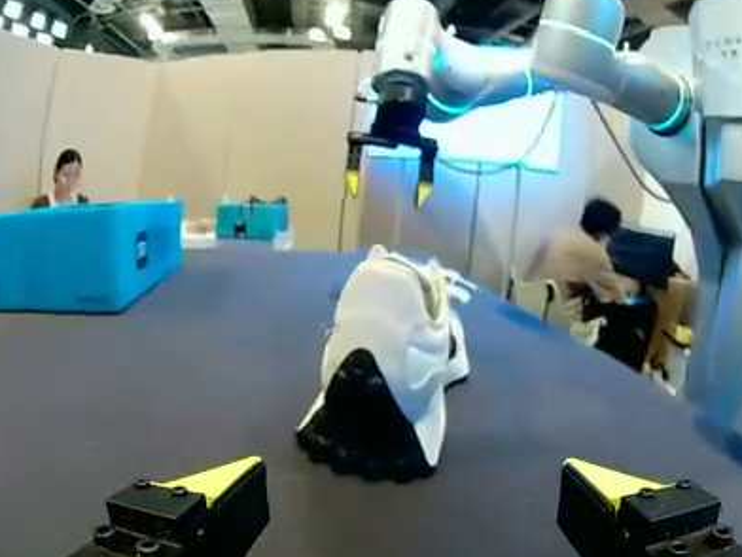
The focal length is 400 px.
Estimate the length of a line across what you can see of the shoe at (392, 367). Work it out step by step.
True size ≈ 13.3 cm
Opposite edges: (359, 475), (426, 263)
Size in the image = √((426 − 359)² + (475 − 263)²) = 222 px
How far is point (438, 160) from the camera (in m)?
2.17
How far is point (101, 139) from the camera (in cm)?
175.5
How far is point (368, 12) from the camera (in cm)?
401.6
